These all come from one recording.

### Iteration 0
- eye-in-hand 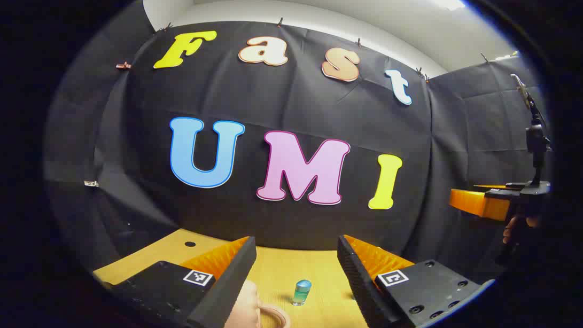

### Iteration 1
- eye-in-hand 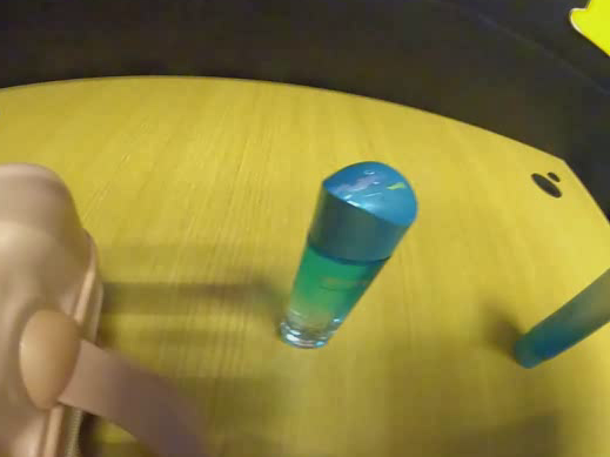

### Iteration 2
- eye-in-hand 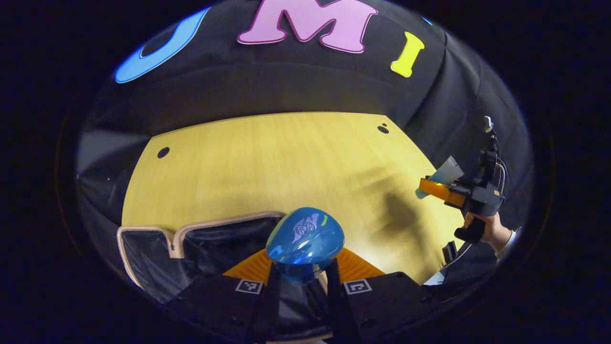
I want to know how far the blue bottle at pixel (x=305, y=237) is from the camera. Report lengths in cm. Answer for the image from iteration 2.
9.0
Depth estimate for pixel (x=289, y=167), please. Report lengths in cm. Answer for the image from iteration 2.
40.3
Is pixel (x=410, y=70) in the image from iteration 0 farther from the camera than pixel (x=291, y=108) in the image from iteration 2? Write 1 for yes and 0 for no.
1
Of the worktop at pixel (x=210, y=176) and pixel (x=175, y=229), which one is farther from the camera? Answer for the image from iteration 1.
worktop at pixel (x=210, y=176)
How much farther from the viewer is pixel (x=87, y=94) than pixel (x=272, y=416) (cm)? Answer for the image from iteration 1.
28.5
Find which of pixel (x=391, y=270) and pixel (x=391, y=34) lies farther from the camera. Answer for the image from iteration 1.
pixel (x=391, y=34)
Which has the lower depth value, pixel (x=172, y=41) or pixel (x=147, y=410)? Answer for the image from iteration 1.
pixel (x=147, y=410)
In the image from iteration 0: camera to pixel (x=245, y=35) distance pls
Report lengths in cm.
67.4
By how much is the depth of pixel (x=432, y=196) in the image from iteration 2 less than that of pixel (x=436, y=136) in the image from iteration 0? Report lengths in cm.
39.1
